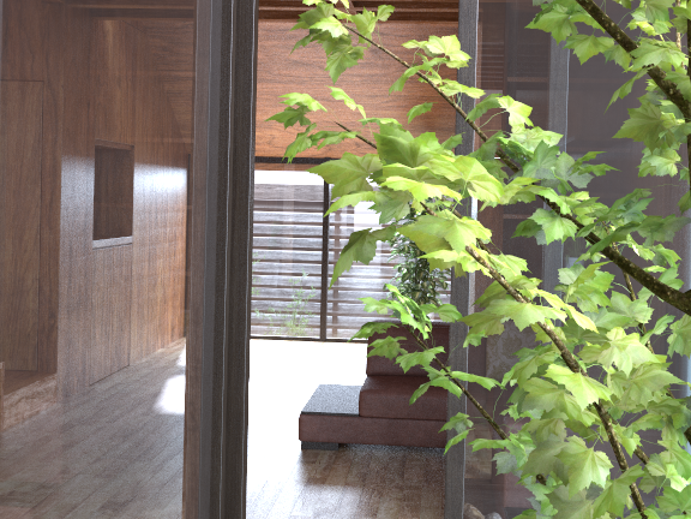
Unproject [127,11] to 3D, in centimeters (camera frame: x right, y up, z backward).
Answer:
(-38, 43, -182)

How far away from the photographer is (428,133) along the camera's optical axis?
104 centimetres

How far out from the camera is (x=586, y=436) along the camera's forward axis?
59.1 inches

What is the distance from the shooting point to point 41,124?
4.77 ft

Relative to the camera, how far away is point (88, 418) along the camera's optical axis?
170 cm

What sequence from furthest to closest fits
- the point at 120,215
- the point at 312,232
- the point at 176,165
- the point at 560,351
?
the point at 312,232
the point at 176,165
the point at 120,215
the point at 560,351

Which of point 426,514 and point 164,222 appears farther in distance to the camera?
point 426,514

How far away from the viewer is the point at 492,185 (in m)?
1.01

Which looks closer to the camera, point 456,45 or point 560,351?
point 560,351

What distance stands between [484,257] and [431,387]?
13.3 feet

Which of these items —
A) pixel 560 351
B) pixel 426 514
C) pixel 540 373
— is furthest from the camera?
pixel 426 514

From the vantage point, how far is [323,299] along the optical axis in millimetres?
9023

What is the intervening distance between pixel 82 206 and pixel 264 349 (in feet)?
22.8

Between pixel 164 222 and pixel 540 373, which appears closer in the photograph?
pixel 540 373

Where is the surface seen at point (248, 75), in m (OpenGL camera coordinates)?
(-0.24, 0.45, -2.61)

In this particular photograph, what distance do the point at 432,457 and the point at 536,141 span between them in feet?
11.5

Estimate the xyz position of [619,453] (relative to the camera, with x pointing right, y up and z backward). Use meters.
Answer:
(0.36, -0.26, -1.42)

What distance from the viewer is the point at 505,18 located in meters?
2.57

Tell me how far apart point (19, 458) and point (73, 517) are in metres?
0.26

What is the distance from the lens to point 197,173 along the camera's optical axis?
2.38m

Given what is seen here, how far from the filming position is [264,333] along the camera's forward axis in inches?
359

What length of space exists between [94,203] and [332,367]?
6.12 meters

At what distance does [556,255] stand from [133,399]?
1.14 metres
